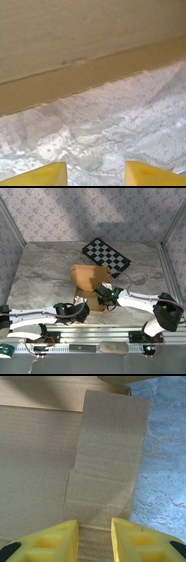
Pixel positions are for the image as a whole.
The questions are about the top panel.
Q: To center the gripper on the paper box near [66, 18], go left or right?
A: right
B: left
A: B
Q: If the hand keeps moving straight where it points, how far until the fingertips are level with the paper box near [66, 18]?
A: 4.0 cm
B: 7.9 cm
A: B
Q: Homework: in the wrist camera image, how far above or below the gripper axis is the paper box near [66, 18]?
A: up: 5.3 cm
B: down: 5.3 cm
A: A
